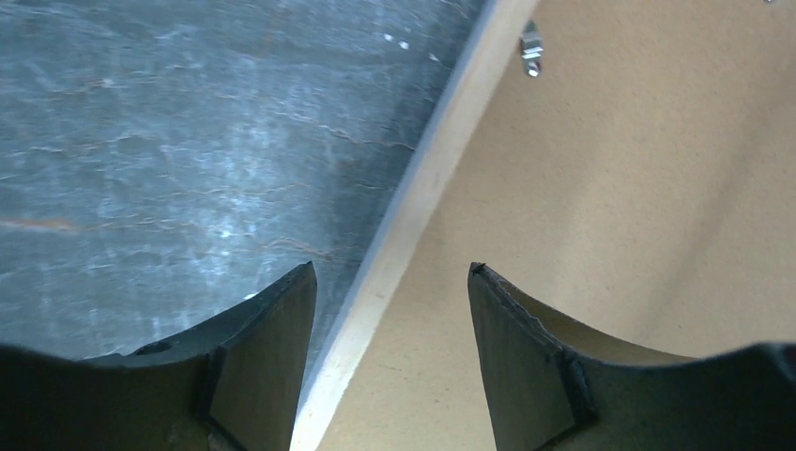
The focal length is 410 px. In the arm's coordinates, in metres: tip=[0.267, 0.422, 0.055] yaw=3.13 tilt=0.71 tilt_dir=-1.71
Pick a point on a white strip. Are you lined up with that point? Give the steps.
White strip: at (490, 47)
Spot straight below the gripper: (384, 252)
Error right in the image ≈ 0.043 m
Error up in the image ≈ 0.086 m
Image right, in the arm's axes = (cos(yaw), sin(yaw)) = (cos(3.13), sin(3.13)) = (-1.000, 0.012)
Image up, in the arm's axes = (-sin(yaw), cos(yaw)) = (-0.012, -1.000)
Move = error right · image right + error up · image up = 0.043 · (-1.000, 0.012) + 0.086 · (-0.012, -1.000) = (-0.044, -0.085) m
Goal = tip + move = (0.267, 0.422) + (-0.044, -0.085) = (0.223, 0.337) m
Distance to move = √((-0.044)² + (-0.085)²) = 0.096 m
Lined up (within 0.02 m)? 0.096 ≥ 0.02, so no
